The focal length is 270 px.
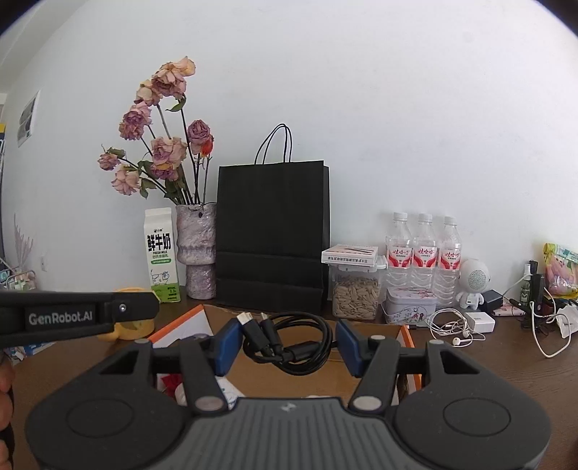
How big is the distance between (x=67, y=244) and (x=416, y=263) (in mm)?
1422

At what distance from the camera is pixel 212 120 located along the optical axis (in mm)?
671

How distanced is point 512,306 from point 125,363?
2.540 ft

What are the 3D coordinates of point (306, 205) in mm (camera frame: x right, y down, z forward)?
(33, -114, 539)

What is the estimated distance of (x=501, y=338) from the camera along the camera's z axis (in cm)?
40.7

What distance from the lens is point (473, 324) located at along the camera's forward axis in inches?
17.39

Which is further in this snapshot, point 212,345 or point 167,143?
point 167,143

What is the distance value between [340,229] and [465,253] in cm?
33.0

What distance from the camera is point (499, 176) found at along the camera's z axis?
1.651ft

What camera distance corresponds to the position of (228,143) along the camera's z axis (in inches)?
26.47

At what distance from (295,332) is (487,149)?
0.635 metres

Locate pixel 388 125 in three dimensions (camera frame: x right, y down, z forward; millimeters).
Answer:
(238, -328, 561)

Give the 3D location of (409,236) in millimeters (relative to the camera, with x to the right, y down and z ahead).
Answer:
(275, -57, 574)

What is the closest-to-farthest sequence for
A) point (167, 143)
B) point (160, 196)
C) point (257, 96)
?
point (167, 143), point (257, 96), point (160, 196)

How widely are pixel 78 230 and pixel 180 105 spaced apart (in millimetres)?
905

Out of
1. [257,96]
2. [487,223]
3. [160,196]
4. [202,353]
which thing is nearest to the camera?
[202,353]

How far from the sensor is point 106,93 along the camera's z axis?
2.489 ft

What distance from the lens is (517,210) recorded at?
0.503 meters

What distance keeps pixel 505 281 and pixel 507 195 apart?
0.227 meters

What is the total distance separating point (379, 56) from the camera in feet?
1.709

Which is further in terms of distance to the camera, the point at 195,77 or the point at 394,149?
the point at 195,77

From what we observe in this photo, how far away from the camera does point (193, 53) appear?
25.22 inches

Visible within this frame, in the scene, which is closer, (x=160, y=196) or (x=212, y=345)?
(x=212, y=345)
